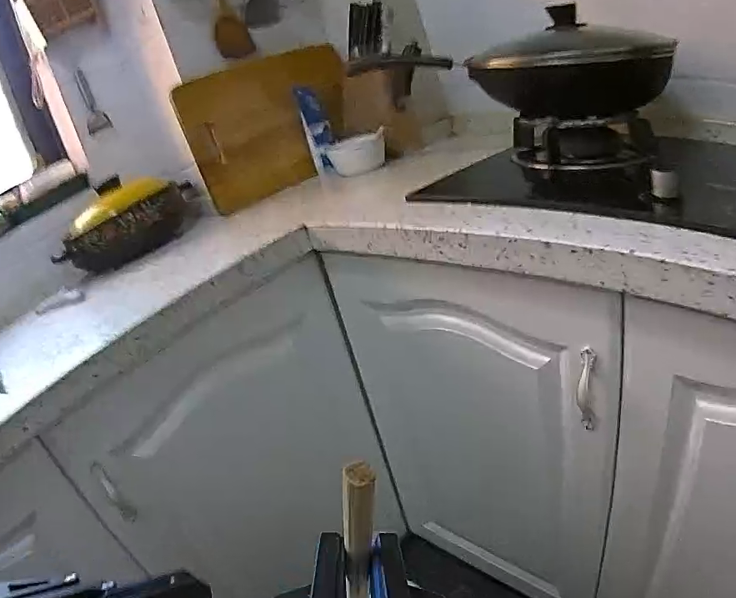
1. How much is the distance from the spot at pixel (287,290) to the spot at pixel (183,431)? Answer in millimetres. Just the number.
246
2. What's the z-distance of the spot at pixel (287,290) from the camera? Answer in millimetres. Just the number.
735
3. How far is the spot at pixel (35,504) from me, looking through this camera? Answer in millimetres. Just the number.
497
